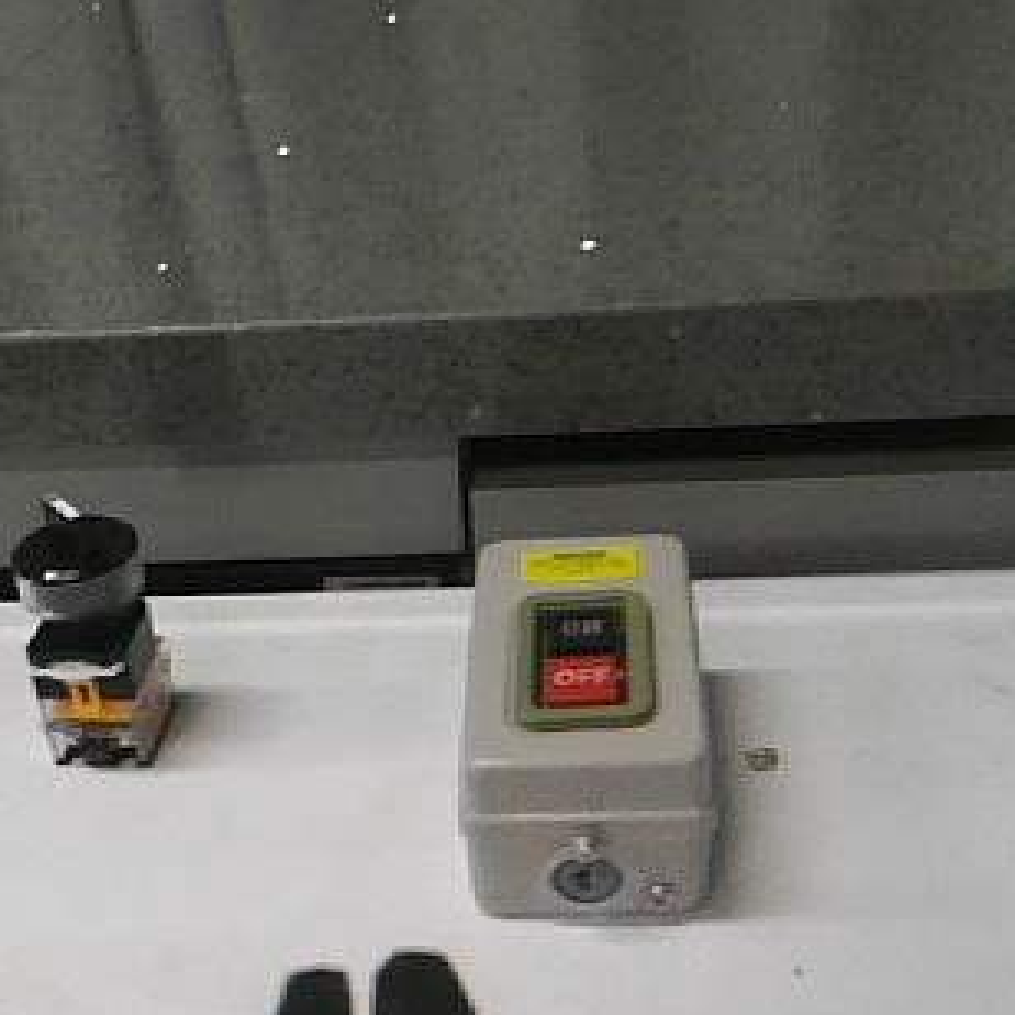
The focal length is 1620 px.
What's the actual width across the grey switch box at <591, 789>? About 5.6 cm across.
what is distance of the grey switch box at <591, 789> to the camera Its depth is about 36.7 cm.
